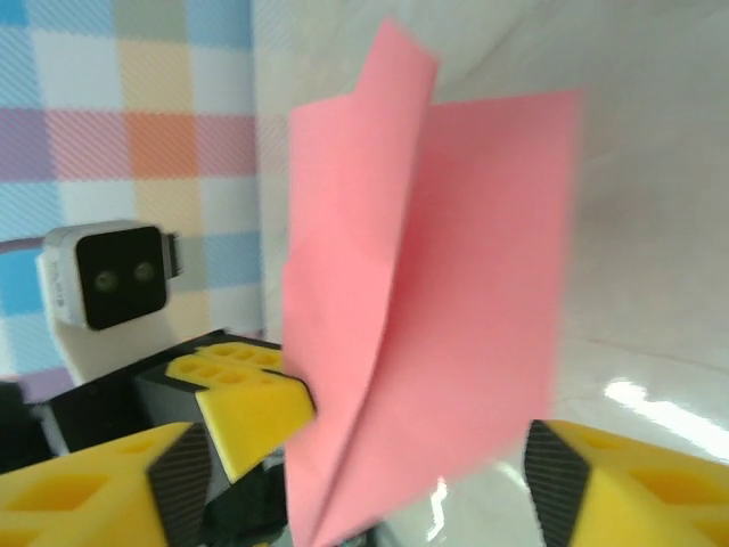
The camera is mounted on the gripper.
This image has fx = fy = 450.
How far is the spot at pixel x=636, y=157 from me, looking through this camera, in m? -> 0.173 meters
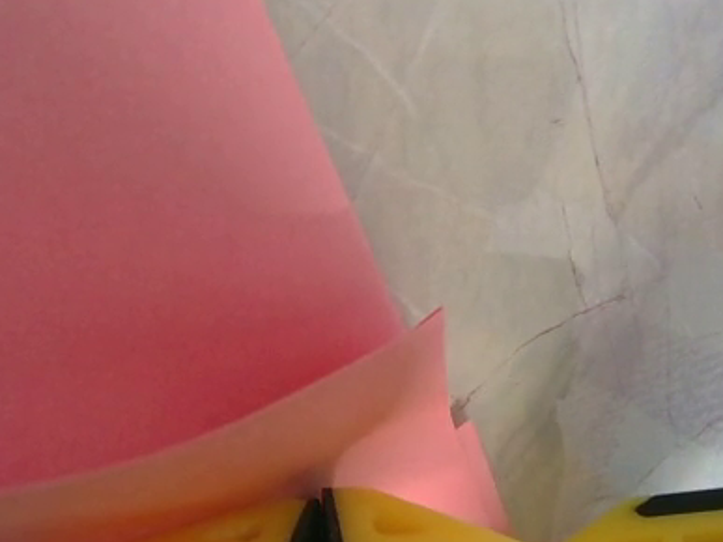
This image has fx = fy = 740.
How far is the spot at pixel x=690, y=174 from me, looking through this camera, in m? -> 0.127 meters
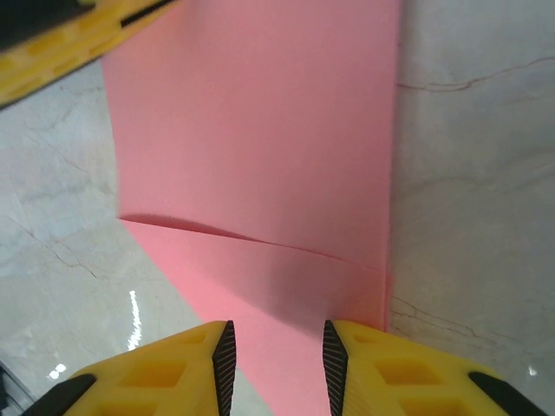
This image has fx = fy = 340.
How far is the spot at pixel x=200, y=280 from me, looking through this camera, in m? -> 0.120 meters
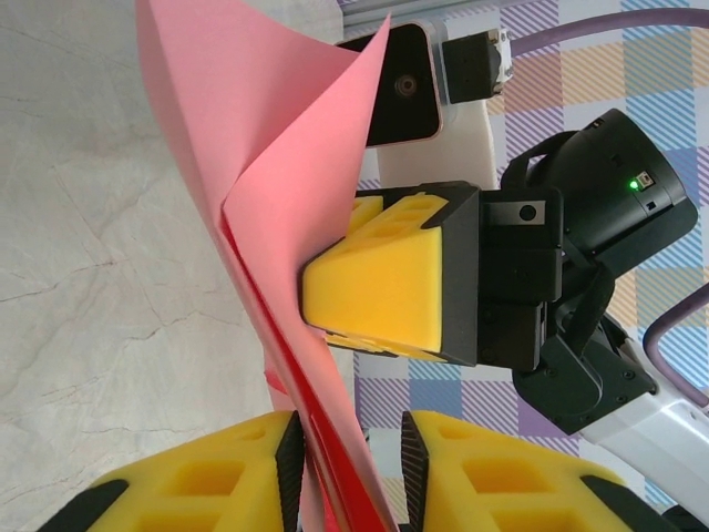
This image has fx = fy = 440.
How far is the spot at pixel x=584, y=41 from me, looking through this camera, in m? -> 0.656 meters
